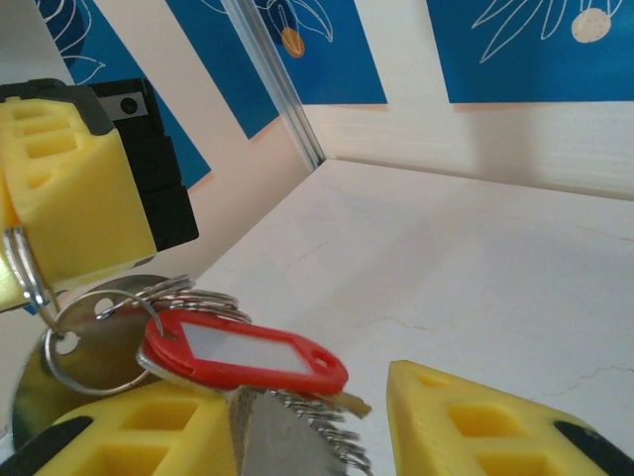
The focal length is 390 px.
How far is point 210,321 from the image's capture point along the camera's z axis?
0.275ft

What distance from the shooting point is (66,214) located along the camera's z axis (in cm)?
7.7

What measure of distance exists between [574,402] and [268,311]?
411mm

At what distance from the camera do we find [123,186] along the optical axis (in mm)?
94

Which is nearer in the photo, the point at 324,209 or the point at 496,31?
the point at 496,31

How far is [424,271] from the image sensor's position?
0.55 meters

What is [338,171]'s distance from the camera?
2.816 ft

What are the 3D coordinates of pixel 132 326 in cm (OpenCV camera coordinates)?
(-3.6, 1.7, 7.6)

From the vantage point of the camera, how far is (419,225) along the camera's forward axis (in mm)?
621

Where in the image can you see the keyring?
(267, 360)

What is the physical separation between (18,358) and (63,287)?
775mm

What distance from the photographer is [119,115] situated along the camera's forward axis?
148 mm

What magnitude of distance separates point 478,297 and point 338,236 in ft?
0.90

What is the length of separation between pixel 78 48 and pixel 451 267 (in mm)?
669

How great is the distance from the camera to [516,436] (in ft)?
0.20

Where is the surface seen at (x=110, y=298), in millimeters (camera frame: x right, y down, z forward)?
(-40, 12, 75)

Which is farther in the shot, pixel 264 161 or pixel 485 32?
pixel 264 161

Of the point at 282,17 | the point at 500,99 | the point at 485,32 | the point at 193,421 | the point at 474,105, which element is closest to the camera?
the point at 193,421
